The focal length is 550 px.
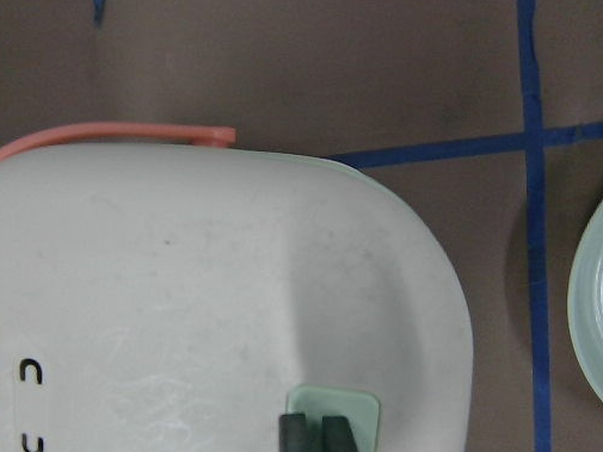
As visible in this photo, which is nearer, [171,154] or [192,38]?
[171,154]

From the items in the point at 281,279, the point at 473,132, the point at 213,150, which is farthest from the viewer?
the point at 473,132

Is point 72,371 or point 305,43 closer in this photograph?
point 72,371

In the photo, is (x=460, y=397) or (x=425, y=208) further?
(x=425, y=208)

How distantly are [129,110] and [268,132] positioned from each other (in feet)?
0.288

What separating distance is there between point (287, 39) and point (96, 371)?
228 mm

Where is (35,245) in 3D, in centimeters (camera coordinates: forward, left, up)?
(16.4, 8.1, -0.6)

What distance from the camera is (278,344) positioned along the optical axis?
16.0cm

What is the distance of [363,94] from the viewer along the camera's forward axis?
1.070 ft

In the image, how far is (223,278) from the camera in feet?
0.524

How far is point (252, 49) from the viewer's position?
328 mm

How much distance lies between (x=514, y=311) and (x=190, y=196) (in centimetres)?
24.6

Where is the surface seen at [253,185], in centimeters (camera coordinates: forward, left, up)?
(16.4, 1.4, 1.2)

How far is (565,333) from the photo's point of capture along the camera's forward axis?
337mm

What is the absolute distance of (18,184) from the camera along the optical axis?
0.168m

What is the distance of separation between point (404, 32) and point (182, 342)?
0.233 m

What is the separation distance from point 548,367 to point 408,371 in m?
0.219

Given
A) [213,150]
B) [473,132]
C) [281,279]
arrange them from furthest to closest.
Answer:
[473,132] > [213,150] > [281,279]

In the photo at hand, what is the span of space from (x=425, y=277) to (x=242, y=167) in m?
0.064

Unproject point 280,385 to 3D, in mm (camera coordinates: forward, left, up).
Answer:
(161, 6, -47)

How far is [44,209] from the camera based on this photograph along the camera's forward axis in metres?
0.165

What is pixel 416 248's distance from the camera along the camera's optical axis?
6.56 inches

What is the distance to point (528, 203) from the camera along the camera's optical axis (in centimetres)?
32.7
